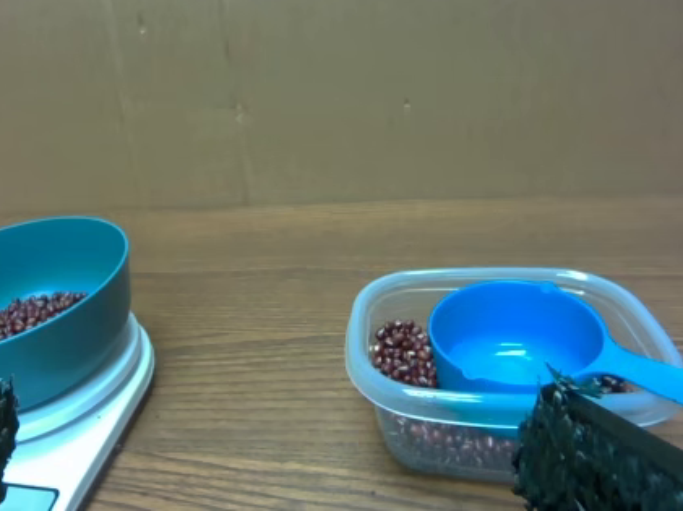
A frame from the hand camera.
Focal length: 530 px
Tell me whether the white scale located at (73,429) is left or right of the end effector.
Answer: left
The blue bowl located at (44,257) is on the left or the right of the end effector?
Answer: left
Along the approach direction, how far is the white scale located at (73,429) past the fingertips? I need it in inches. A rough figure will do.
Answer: around 6 inches
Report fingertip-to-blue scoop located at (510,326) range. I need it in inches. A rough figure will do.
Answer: around 11 inches
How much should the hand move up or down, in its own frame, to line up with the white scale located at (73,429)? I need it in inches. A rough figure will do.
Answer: down: 7 inches
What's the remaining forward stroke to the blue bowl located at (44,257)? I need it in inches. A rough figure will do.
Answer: around 12 inches
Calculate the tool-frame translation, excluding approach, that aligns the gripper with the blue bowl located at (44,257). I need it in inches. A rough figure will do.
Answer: left: 7 inches and down: 5 inches
